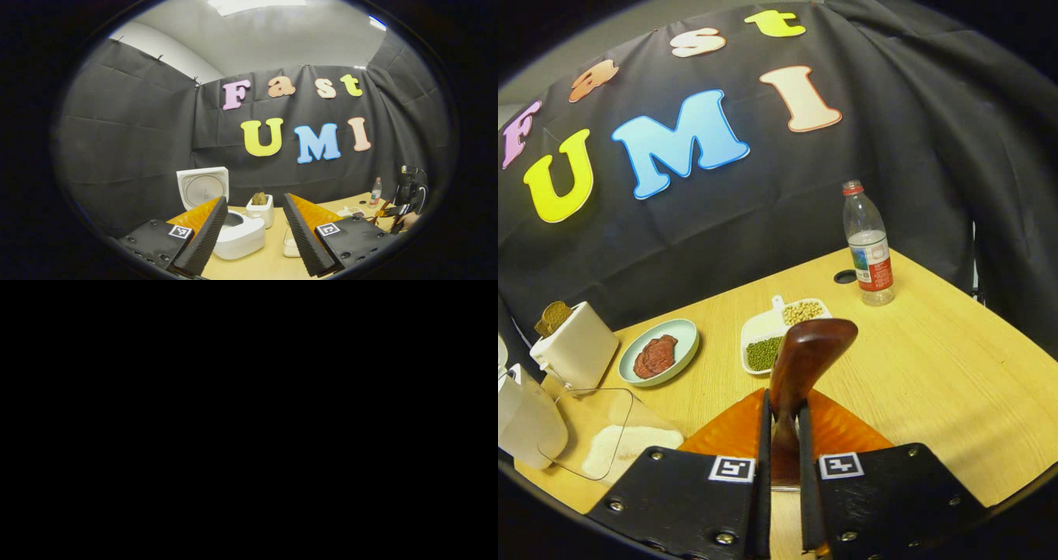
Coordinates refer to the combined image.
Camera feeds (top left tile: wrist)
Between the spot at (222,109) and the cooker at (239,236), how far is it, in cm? 119.4 cm
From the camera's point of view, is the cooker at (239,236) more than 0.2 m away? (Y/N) Y
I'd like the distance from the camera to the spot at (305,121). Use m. 0.959 m
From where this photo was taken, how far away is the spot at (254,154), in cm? 104.3 cm
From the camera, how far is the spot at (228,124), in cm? 118.3 cm
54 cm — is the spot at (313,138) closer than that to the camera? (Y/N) N
